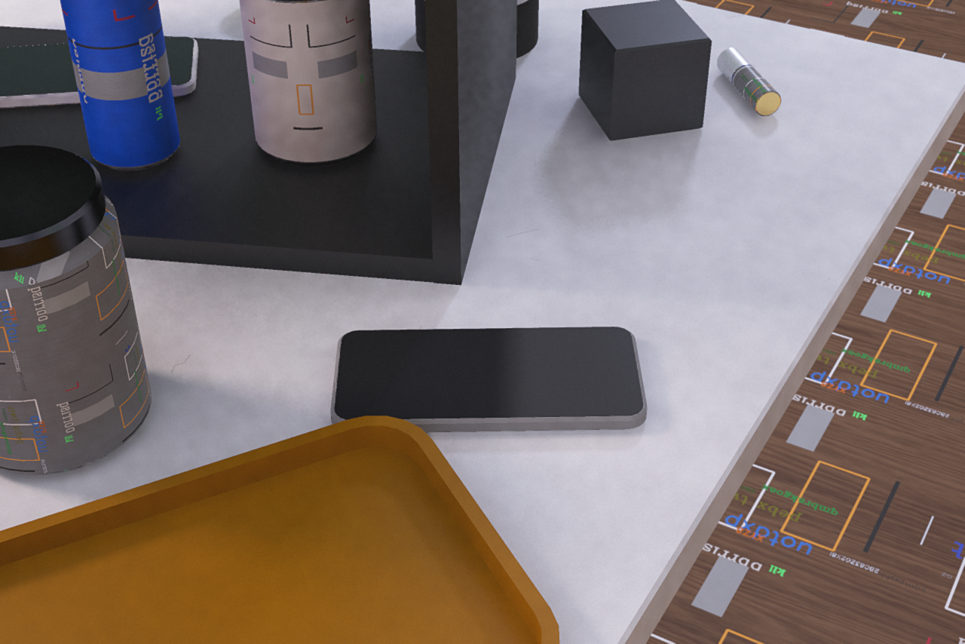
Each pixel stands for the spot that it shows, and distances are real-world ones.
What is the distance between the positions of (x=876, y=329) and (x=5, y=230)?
1.831 metres

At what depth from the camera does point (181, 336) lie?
0.711m

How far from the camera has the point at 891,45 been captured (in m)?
3.005

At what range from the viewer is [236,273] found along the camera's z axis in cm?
75.6

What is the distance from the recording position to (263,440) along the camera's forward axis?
25.48 inches

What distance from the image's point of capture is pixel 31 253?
55.9 cm

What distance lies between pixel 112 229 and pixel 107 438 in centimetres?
9.9

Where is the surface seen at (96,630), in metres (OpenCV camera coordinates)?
(-0.155, 0.124, 0.553)

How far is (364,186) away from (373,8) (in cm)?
27.9

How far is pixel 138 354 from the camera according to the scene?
0.635m

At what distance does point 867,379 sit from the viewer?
209.5cm

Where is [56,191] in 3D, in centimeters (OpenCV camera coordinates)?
(-18.0, -5.5, 58.2)

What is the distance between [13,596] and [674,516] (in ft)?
0.926

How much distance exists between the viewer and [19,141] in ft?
2.763

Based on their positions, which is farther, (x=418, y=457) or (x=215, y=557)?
(x=418, y=457)

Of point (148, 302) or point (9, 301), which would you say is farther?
point (148, 302)

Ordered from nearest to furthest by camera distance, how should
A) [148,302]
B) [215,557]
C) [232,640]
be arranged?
1. [232,640]
2. [215,557]
3. [148,302]

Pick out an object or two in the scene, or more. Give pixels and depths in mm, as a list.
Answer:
- phone [491, 378]: 670 mm
- cube [643, 69]: 844 mm
